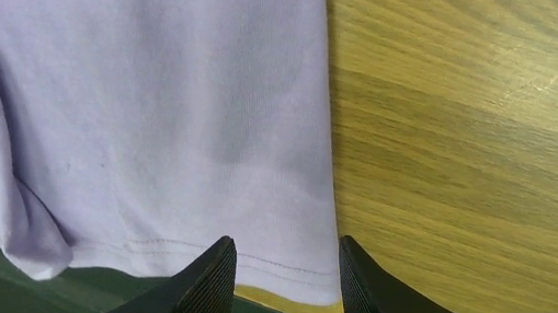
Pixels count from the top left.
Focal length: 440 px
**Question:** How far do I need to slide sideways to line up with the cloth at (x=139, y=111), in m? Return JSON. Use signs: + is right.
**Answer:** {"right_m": -0.061}

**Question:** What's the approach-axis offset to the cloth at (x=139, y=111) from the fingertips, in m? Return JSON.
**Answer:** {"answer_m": 0.058}

